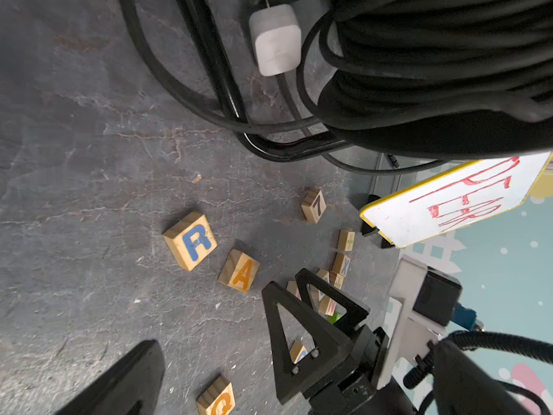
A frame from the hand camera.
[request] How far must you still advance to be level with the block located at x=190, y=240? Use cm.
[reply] Close to 10.7 centimetres.
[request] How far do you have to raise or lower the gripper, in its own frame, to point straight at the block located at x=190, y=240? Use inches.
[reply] For the arm to point straight at the block located at x=190, y=240, its up/down shift in the gripper frame is 1.1 inches down.
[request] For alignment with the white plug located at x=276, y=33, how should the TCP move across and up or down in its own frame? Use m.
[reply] To line the gripper up with the white plug located at x=276, y=33 in its own frame, it should move 0.014 metres to the left and 0.097 metres up.
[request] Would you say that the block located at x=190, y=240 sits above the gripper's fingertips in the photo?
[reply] Yes.
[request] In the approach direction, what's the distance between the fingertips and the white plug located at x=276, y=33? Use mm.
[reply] That'd be 176 millimetres.
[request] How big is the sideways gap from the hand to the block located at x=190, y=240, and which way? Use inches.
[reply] Roughly 3.0 inches to the left.
